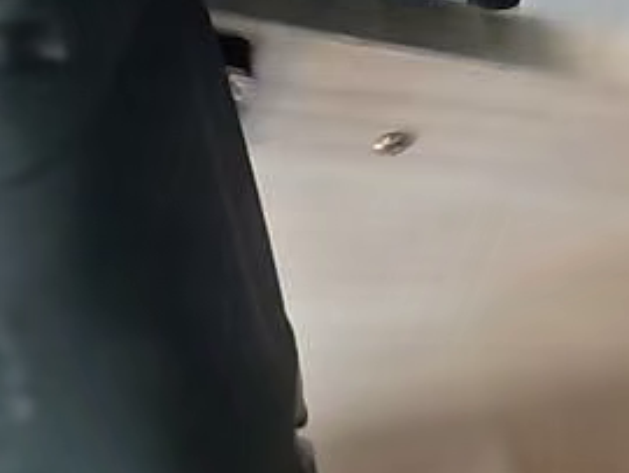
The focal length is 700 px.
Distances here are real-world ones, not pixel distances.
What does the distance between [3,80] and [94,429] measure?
0.03 m

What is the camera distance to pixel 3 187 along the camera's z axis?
0.193 feet

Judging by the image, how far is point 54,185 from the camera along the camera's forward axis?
0.196 ft

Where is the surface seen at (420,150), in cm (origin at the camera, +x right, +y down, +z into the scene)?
(2.0, -1.6, 13.2)

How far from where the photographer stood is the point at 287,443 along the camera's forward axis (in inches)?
3.48

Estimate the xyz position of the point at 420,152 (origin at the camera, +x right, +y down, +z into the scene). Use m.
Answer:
(0.020, -0.016, 0.133)

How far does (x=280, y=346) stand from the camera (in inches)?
3.38

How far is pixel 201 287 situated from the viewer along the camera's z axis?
0.234ft

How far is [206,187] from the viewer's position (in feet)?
0.23

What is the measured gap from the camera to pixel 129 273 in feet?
0.22

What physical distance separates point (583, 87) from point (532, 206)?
0.159ft

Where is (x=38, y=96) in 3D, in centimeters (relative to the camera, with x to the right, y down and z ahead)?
(-2.1, -1.1, 5.7)

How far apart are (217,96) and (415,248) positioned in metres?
0.11

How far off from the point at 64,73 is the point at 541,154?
105mm

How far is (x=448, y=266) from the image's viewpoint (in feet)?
0.59

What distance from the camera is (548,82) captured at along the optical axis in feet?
0.36
